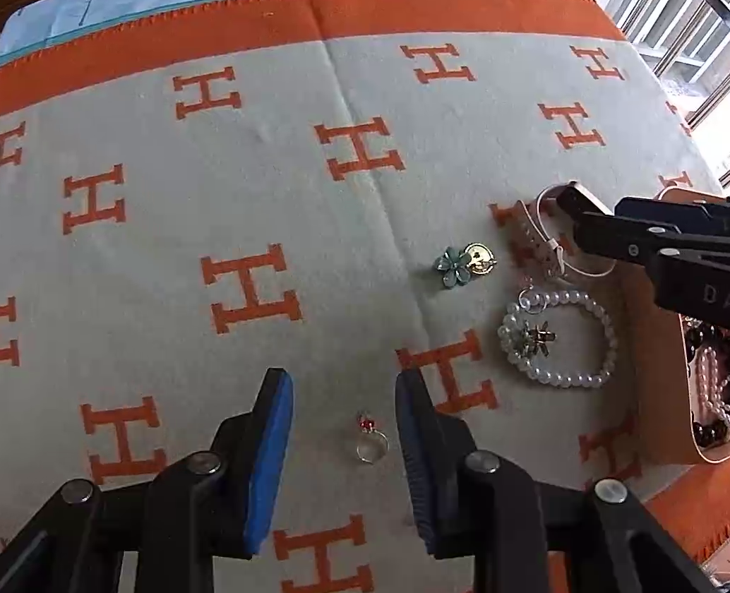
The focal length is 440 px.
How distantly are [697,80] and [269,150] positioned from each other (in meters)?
2.024

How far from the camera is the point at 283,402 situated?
107 millimetres

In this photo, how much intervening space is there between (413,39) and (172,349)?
0.947 ft

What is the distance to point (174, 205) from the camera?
0.237m

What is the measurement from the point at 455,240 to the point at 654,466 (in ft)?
0.662

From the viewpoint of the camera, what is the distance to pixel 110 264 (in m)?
0.222

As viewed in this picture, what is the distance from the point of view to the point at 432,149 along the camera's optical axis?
0.883ft

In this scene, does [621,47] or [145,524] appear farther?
[621,47]

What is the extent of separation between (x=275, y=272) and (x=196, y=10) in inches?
10.04

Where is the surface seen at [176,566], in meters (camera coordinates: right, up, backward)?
(-0.028, -0.042, -0.052)

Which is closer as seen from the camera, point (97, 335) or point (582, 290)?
point (97, 335)

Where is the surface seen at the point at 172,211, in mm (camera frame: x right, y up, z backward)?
(-114, 49, -236)

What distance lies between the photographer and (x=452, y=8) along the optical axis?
324 mm

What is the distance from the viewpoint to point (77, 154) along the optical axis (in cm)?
24.0

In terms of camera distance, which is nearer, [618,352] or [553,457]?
[553,457]

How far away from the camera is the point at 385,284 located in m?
0.238

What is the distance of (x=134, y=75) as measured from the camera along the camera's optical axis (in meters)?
0.265

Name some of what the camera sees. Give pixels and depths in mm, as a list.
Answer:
- H-patterned blanket [243,171]: 249 mm
- watch [543,236]: 243 mm
- red stone [367,425]: 214 mm
